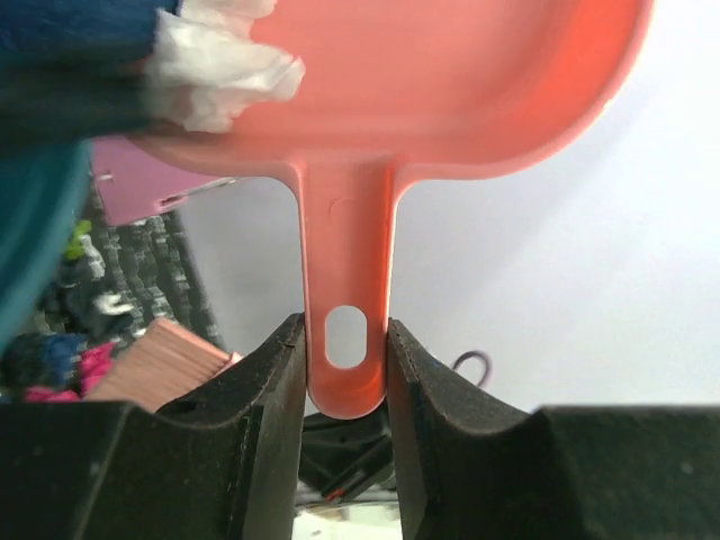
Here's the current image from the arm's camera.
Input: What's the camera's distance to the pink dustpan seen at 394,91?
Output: Approximately 0.120 m.
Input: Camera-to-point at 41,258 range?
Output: It's about 0.116 m away.
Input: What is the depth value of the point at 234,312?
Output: It's about 0.791 m away.
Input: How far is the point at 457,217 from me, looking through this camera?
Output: That's 0.650 m.
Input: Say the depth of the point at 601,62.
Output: It's 0.104 m away.
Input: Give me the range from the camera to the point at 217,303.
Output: About 0.783 m from the camera.
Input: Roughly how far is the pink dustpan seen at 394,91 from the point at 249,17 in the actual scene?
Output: ~0.042 m
